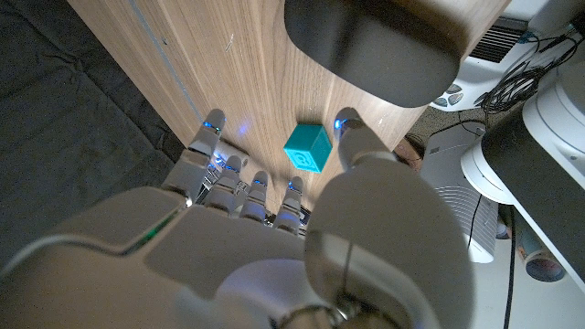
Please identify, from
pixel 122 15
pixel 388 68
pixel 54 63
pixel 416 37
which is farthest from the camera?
pixel 54 63

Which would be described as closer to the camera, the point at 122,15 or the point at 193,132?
the point at 122,15

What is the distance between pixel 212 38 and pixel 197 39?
0.037 m

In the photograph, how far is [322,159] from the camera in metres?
0.348

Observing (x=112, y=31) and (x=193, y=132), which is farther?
(x=193, y=132)

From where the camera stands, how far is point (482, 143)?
1.426ft

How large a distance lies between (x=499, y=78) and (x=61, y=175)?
1.394 metres

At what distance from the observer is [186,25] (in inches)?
12.33

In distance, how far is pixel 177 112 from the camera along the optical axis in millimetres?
629

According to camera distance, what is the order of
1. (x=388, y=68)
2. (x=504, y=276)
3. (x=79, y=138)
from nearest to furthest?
1. (x=388, y=68)
2. (x=79, y=138)
3. (x=504, y=276)

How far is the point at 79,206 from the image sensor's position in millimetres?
767

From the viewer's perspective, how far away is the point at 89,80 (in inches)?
23.82

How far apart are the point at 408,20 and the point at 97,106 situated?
0.868 metres

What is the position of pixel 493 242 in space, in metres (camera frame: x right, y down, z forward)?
(0.817, 0.270, 0.809)

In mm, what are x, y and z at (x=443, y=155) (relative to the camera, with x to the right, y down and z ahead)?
(836, -68, 1092)

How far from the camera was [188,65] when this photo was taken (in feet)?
1.297

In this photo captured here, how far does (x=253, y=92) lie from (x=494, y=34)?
636mm

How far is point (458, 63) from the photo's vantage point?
0.163 metres

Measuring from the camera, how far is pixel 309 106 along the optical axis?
31.5cm

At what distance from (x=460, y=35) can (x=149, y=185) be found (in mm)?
1148

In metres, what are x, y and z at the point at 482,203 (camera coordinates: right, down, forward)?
(0.818, 0.132, 0.857)

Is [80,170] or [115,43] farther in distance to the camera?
[80,170]
